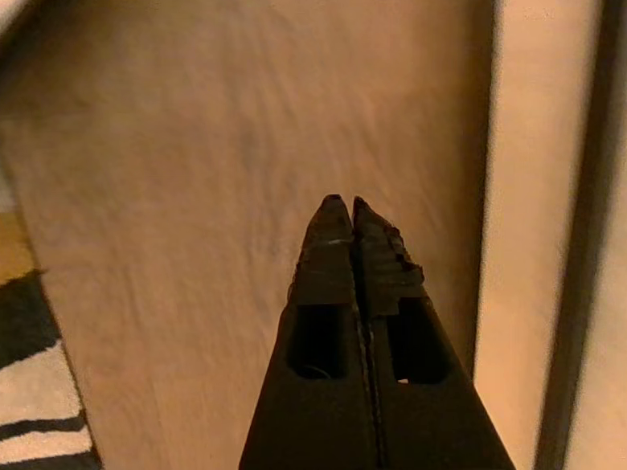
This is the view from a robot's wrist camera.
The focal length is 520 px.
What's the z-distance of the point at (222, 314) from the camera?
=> It's about 57.7 cm away.
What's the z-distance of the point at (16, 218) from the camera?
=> It's about 49.3 cm away.
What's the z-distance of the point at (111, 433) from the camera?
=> It's about 59.9 cm away.
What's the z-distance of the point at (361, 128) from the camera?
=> It's about 53.6 cm away.
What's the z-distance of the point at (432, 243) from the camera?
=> It's about 60.1 cm away.
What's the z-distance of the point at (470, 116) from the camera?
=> It's about 55.5 cm away.
